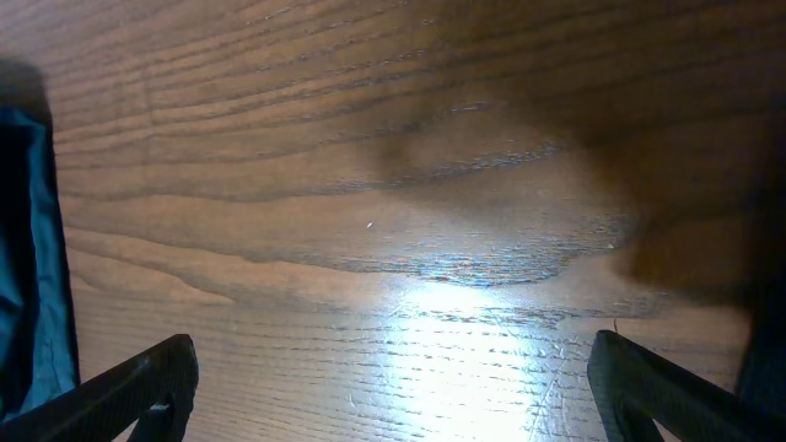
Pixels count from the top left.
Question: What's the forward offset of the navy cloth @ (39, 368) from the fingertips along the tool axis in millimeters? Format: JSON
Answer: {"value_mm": 130}

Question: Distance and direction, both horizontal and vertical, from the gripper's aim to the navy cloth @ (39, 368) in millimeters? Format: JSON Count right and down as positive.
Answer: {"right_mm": -241, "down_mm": 135}

